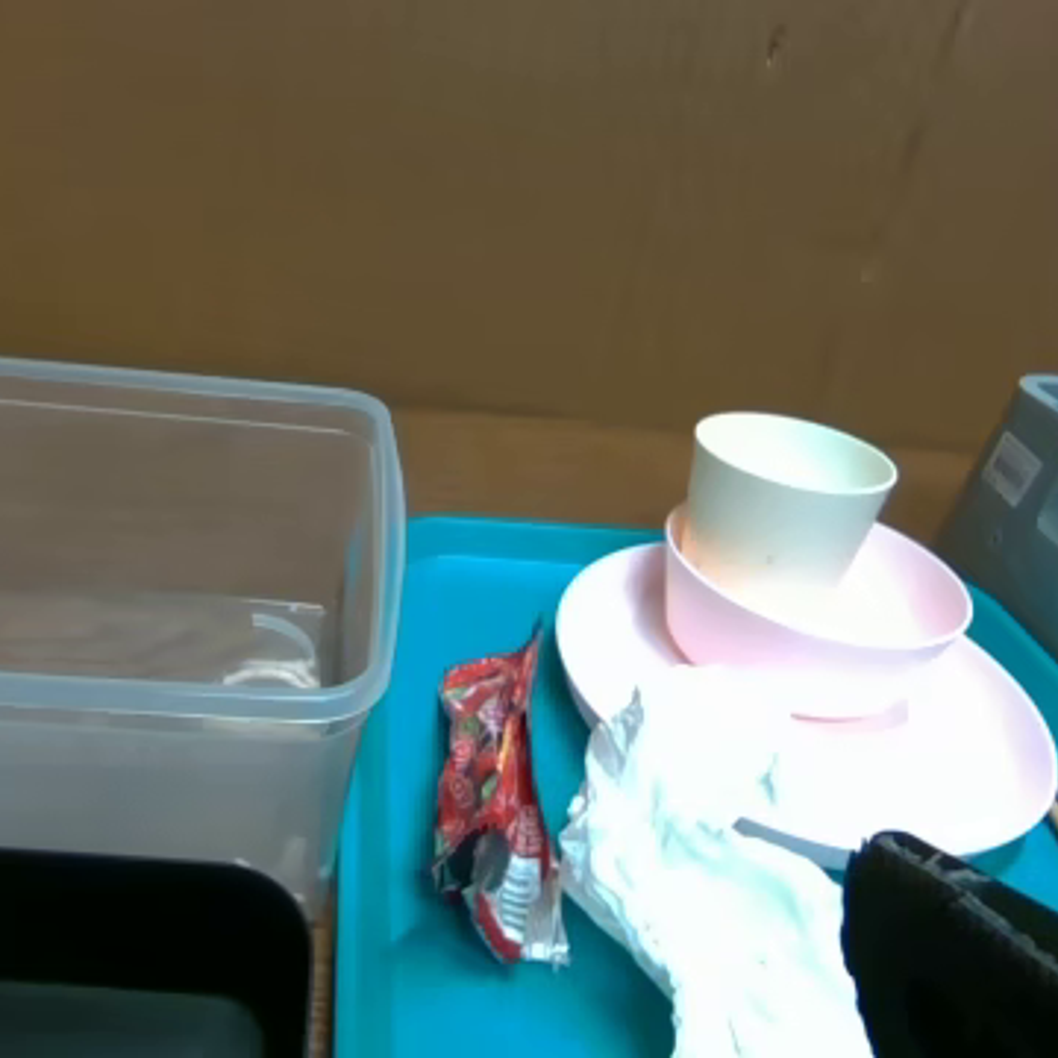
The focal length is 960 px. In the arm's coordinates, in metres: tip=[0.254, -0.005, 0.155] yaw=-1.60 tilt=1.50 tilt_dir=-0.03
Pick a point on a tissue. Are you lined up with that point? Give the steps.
Tissue: at (721, 909)
Spot straight below the gripper: below the image
Error right in the image ~ 0.099 m
Error up in the image ~ 0.098 m
Image right, in the arm's axes = (cos(yaw), sin(yaw)) = (cos(-1.60), sin(-1.60)) = (-0.029, -1.000)
Image up, in the arm's axes = (-sin(yaw), cos(yaw)) = (1.000, -0.029)
Move = error right * image right + error up * image up = 0.099 * (-0.029, -1.000) + 0.098 * (1.000, -0.029) = (0.095, -0.102) m
Target = tip + move = (0.254, -0.005) + (0.095, -0.102) = (0.349, -0.107) m
Length of the move = sqrt(0.095**2 + (-0.102)**2) = 0.139 m
Lined up (within 0.02 m)? 0.139 >= 0.02, so no
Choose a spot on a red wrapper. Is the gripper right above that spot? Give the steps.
Red wrapper: at (492, 868)
Spot straight below the gripper: below the image
Error right in the image ~ 0.044 m
Error up in the image ~ 0.123 m
Image right, in the arm's axes = (cos(yaw), sin(yaw)) = (cos(-1.60), sin(-1.60)) = (-0.029, -1.000)
Image up, in the arm's axes = (-sin(yaw), cos(yaw)) = (1.000, -0.029)
Move = error right * image right + error up * image up = 0.044 * (-0.029, -1.000) + 0.123 * (1.000, -0.029) = (0.122, -0.048) m
Target = tip + move = (0.254, -0.005) + (0.122, -0.048) = (0.376, -0.053) m
Length of the move = sqrt(0.122**2 + (-0.048)**2) = 0.131 m
Lined up (within 0.02 m)? 0.131 >= 0.02, so no
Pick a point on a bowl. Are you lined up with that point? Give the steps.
Bowl: at (844, 645)
Spot straight below the gripper: below the image
Error right in the image ~ 0.176 m
Error up in the image ~ 0.211 m
Image right, in the arm's axes = (cos(yaw), sin(yaw)) = (cos(-1.60), sin(-1.60)) = (-0.029, -1.000)
Image up, in the arm's axes = (-sin(yaw), cos(yaw)) = (1.000, -0.029)
Move = error right * image right + error up * image up = 0.176 * (-0.029, -1.000) + 0.211 * (1.000, -0.029) = (0.206, -0.182) m
Target = tip + move = (0.254, -0.005) + (0.206, -0.182) = (0.460, -0.187) m
Length of the move = sqrt(0.206**2 + (-0.182)**2) = 0.275 m
Lined up (within 0.02 m)? 0.275 >= 0.02, so no
